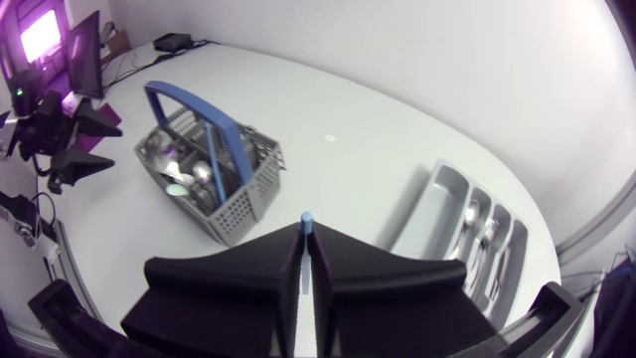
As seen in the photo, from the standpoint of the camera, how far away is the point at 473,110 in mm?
497

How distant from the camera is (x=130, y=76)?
722 mm

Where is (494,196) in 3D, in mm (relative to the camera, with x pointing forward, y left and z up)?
(343, -377, -59)

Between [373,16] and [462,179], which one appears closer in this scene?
[462,179]

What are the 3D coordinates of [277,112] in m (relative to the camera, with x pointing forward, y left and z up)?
(0.545, 0.077, 0.135)

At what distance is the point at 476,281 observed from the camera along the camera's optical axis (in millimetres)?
290

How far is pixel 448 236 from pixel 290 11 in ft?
2.43

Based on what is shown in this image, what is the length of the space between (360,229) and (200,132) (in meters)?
0.33

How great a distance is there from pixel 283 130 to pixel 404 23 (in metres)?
0.42

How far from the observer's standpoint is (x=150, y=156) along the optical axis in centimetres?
22.3

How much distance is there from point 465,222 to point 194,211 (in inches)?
18.40

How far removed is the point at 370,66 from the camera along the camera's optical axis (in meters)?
0.60

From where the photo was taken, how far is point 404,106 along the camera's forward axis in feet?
1.95

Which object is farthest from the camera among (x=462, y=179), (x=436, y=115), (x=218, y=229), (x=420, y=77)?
(x=436, y=115)

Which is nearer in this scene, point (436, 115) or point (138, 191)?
point (138, 191)

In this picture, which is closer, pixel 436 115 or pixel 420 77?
pixel 420 77

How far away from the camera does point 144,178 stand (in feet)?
1.33

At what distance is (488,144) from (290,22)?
2.413ft

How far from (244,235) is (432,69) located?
1.948ft

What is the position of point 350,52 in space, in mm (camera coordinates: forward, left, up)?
(608, -124, 346)

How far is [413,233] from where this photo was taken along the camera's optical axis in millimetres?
360

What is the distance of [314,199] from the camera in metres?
0.40

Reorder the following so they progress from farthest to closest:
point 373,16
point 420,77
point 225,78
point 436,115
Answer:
point 225,78, point 436,115, point 420,77, point 373,16
